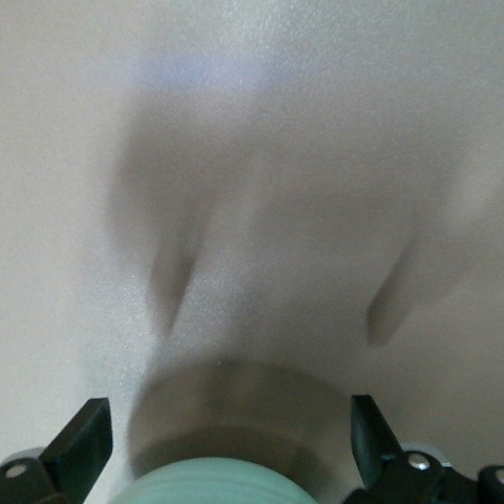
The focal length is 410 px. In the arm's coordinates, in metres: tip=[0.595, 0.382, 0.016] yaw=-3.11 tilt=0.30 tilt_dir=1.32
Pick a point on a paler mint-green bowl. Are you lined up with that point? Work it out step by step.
Paler mint-green bowl: at (213, 480)
Spot straight below the gripper: (237, 375)
Offset right in the picture: about -0.007 m
Offset up in the picture: about -0.031 m
Picture right, in the arm's axes = (cos(yaw), sin(yaw)) = (cos(-3.11), sin(-3.11)) = (-1.000, -0.032)
Picture up, in the arm's axes = (-sin(yaw), cos(yaw)) = (0.032, -1.000)
Move = offset right * picture right + offset up * picture up = -0.007 * (-1.000, -0.032) + (-0.031) * (0.032, -1.000) = (0.006, 0.031) m
New position = tip + move = (0.595, 0.382) + (0.006, 0.031) = (0.601, 0.413) m
Length of the move = sqrt(0.006^2 + 0.031^2) = 0.032 m
Lined up (within 0.02 m)? 0.032 >= 0.02, so no
